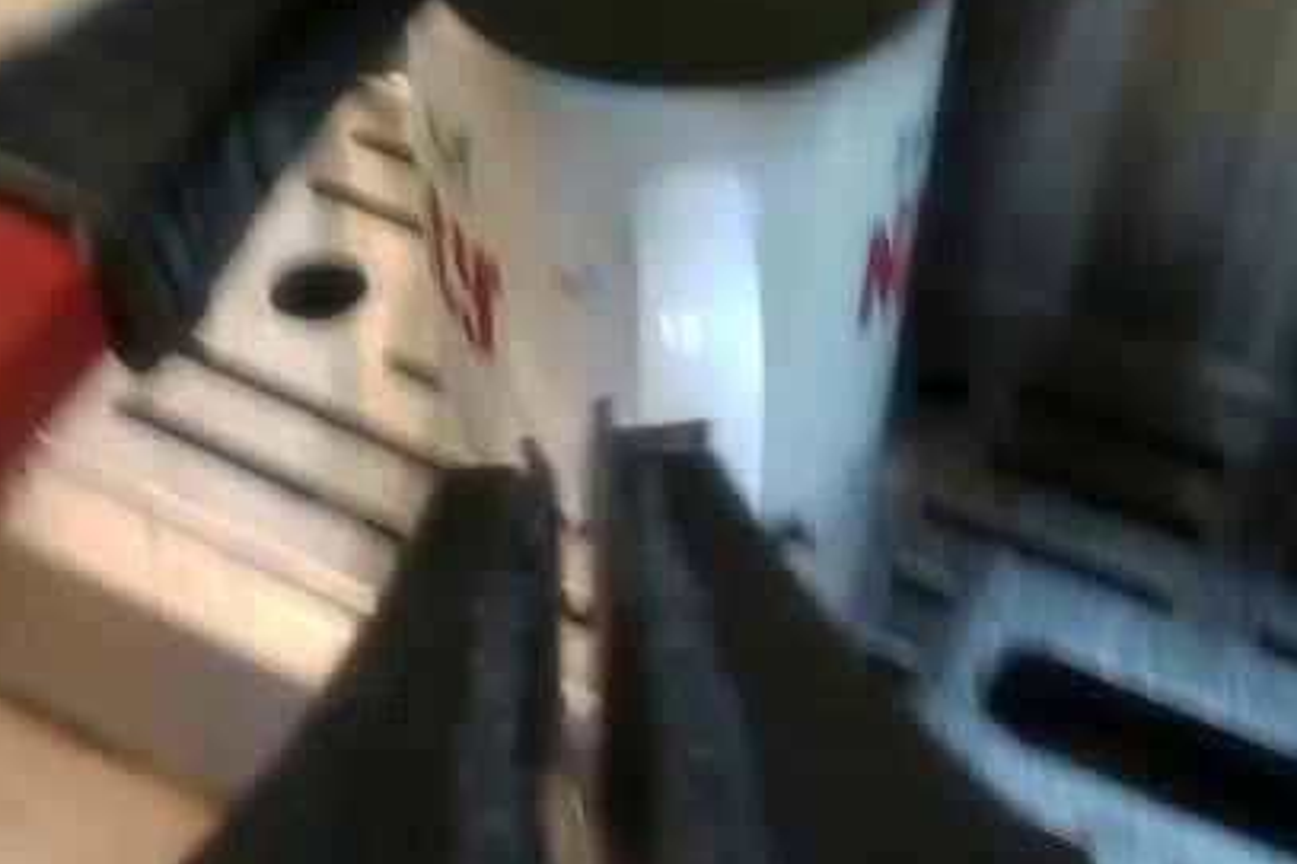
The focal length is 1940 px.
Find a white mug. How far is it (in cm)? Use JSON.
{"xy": [677, 208], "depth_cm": 25.8}
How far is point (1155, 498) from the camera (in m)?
0.327
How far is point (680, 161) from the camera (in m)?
0.259
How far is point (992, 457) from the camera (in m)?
0.335
